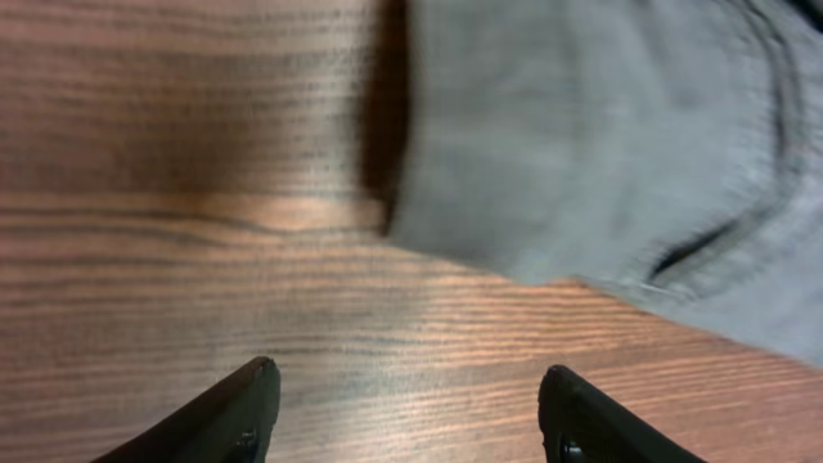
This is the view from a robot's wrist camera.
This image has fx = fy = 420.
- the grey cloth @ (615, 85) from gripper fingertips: 13.3 centimeters
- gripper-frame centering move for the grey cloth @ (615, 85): 7.7 centimeters right; 5.3 centimeters up
